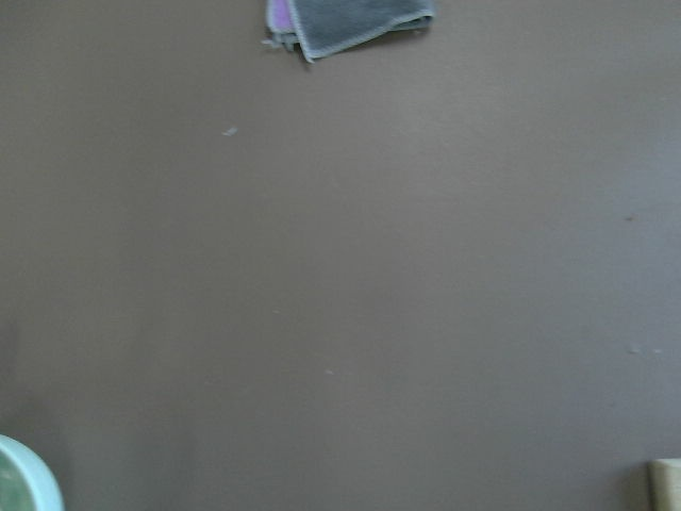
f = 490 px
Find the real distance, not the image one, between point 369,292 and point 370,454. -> I'd say 10.7 cm.
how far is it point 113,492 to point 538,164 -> 37.3 cm or so.
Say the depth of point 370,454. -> Its depth is about 32.4 cm.
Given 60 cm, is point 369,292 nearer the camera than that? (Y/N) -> Y
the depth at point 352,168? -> That's 36.9 cm.
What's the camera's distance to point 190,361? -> Close to 34.0 cm.
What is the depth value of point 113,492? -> About 32.2 cm from the camera.
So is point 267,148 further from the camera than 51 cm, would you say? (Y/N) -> N
